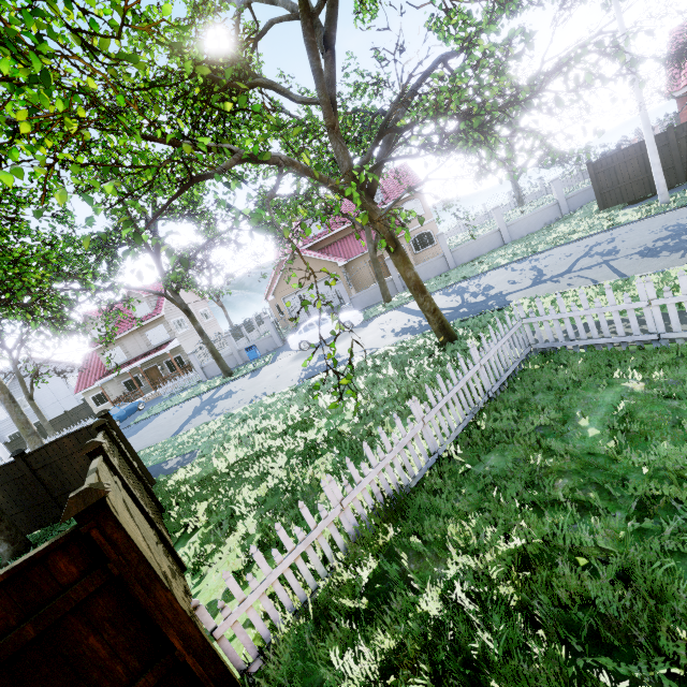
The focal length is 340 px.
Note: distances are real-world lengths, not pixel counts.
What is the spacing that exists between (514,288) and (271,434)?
1002 centimetres

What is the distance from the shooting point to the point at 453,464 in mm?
5035

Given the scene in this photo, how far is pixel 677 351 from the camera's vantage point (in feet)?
17.2

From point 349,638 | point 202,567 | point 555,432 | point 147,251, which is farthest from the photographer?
point 147,251

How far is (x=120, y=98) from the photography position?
2957mm

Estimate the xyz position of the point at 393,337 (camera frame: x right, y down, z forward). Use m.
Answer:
(2.03, -0.24, 13.94)

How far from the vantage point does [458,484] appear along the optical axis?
4547 mm

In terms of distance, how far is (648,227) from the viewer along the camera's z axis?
1218 centimetres

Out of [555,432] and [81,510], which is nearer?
[81,510]

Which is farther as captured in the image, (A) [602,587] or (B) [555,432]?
(B) [555,432]

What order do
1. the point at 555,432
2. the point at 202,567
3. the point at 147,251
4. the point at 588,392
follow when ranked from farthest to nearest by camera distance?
the point at 147,251, the point at 202,567, the point at 588,392, the point at 555,432

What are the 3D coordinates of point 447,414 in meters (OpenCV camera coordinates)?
(1.64, 1.13, 5.45)

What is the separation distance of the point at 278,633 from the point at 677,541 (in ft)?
12.6

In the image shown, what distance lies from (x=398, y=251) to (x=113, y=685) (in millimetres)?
9205

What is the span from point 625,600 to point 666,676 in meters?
0.40

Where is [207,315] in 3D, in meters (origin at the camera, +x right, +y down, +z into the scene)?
(-14.75, -3.09, 37.31)

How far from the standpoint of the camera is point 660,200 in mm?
13438

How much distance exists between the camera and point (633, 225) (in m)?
13.2

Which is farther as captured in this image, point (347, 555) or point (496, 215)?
point (496, 215)

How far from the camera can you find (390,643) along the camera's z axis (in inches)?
120

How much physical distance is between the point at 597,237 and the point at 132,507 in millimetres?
17447

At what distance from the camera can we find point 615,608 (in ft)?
8.54

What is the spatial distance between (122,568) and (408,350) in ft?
31.1
